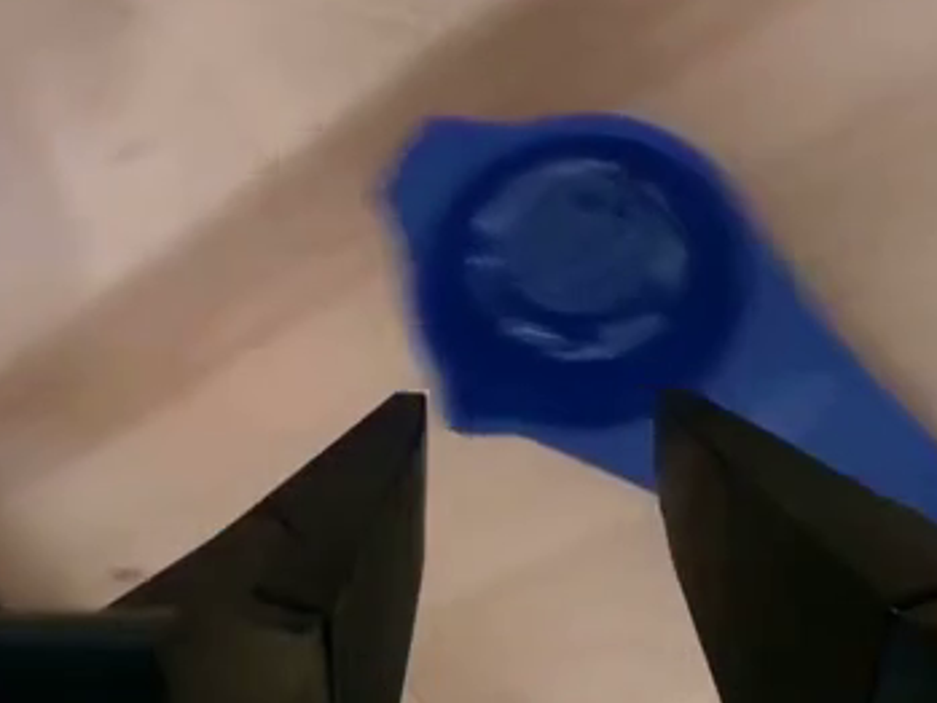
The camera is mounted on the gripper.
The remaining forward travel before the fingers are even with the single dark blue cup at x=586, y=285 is 31mm.
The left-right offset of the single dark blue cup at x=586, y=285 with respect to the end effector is 10mm right.
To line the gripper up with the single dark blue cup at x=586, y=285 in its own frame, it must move 8mm up.
